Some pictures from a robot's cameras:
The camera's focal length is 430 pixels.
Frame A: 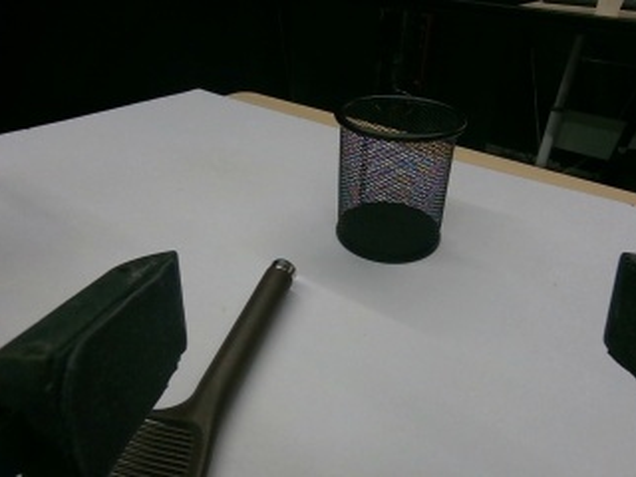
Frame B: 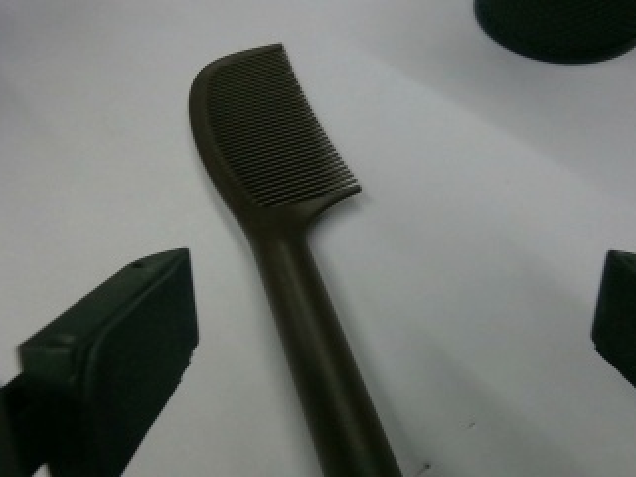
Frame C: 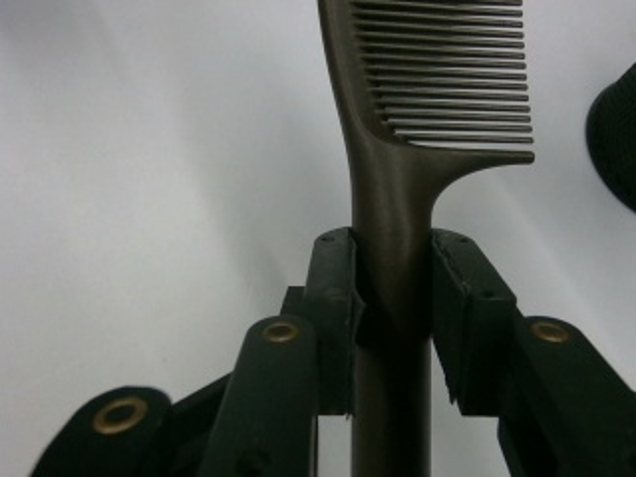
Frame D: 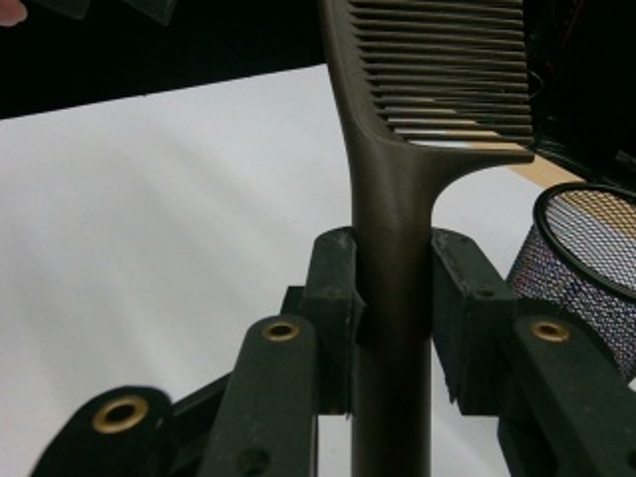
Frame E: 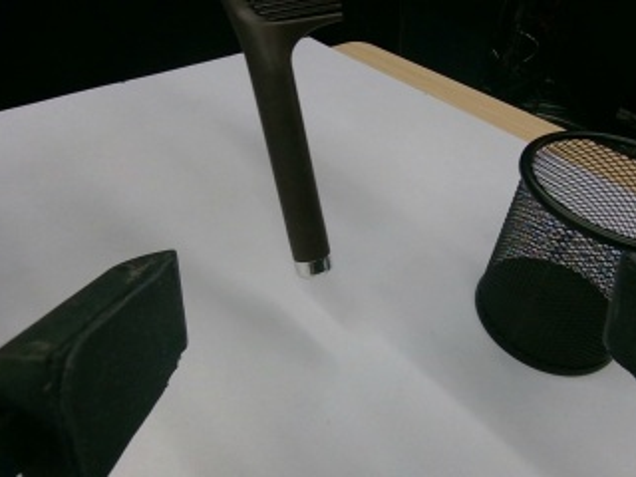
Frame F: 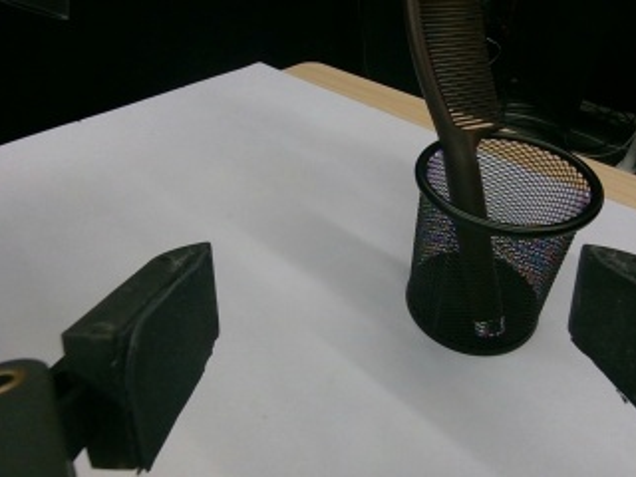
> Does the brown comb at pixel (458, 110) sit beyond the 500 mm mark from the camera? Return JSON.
{"answer": false}
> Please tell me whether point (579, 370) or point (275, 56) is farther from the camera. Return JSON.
{"answer": "point (275, 56)"}
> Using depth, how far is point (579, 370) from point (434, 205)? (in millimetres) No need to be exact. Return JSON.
{"answer_mm": 133}
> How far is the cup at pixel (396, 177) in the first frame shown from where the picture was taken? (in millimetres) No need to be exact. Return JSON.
{"answer_mm": 275}
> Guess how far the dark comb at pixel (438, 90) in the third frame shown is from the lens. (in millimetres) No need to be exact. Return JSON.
{"answer_mm": 88}
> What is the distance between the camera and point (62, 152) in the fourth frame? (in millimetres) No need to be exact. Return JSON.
{"answer_mm": 380}
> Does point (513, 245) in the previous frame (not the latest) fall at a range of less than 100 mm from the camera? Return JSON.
{"answer": false}
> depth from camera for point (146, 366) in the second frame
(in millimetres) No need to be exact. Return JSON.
{"answer_mm": 71}
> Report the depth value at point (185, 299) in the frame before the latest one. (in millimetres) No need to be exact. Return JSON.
{"answer_mm": 258}
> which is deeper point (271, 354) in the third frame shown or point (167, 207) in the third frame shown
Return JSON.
{"answer": "point (167, 207) in the third frame shown"}
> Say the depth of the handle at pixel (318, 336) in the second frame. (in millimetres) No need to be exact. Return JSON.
{"answer_mm": 130}
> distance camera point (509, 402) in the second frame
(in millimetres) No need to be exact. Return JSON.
{"answer_mm": 123}
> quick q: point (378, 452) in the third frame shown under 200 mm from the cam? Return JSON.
{"answer": true}
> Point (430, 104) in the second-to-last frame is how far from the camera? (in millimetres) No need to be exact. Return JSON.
{"answer_mm": 442}
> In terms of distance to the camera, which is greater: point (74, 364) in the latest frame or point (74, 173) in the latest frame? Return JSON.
{"answer": "point (74, 173) in the latest frame"}
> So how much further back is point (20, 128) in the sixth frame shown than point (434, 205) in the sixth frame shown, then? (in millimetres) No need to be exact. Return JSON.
{"answer_mm": 593}
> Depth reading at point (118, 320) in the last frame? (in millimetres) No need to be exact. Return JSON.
{"answer_mm": 66}
